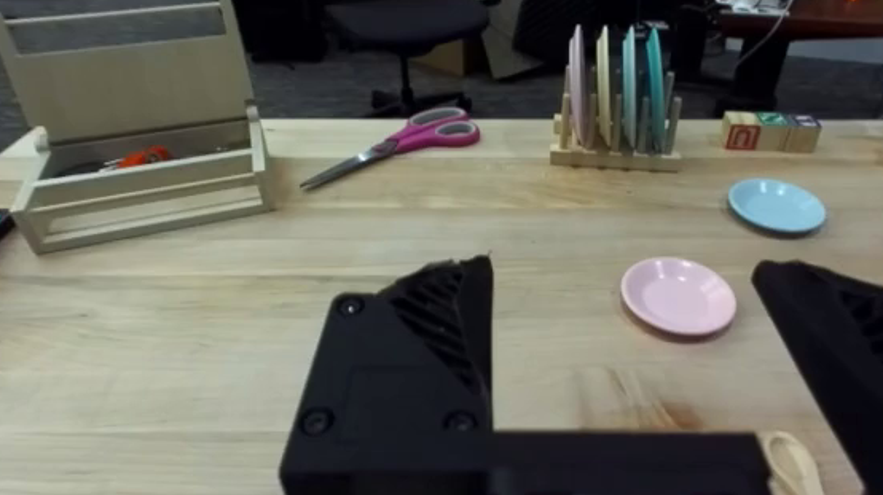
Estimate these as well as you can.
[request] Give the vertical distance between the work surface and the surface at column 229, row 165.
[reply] 0.032 metres
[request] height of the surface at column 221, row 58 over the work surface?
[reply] 0.099 metres
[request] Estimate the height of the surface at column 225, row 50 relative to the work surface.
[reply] 0.106 metres
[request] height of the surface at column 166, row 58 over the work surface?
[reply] 0.105 metres
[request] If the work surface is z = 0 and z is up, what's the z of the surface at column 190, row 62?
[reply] 0.099 metres
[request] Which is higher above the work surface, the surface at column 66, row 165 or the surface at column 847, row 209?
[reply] the surface at column 66, row 165
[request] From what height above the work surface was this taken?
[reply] 0.293 metres
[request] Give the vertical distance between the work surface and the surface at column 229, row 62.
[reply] 0.094 metres
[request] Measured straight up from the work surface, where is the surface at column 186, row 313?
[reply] 0.000 metres
